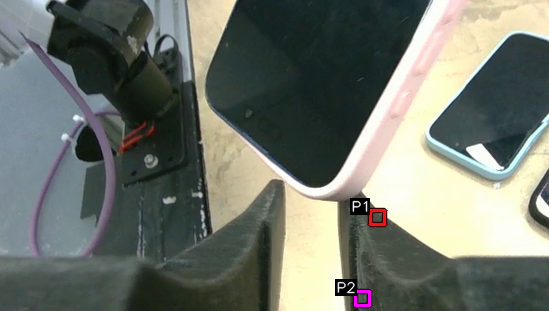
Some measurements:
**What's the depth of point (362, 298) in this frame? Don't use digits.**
Eight centimetres.

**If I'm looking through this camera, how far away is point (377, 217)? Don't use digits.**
Ten centimetres.

